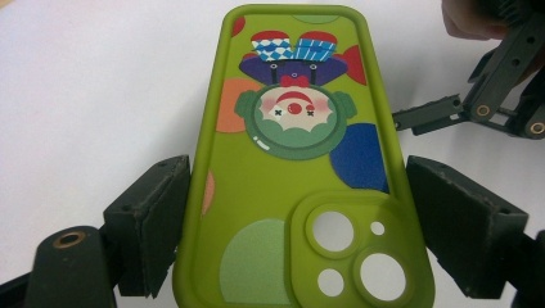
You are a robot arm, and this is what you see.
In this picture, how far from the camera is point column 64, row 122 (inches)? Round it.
8 inches
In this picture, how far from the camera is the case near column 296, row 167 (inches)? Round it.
4 inches
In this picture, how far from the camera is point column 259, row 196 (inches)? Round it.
3 inches
